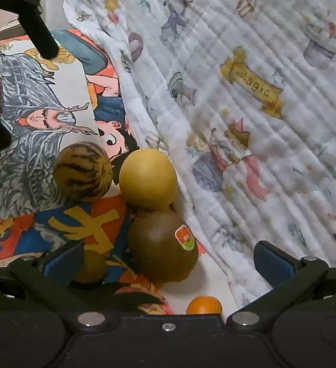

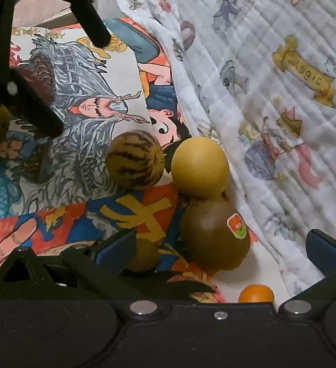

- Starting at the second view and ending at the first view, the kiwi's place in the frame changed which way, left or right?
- Left.
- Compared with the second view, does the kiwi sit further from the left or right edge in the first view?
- Right.
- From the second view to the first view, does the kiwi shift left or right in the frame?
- Left.
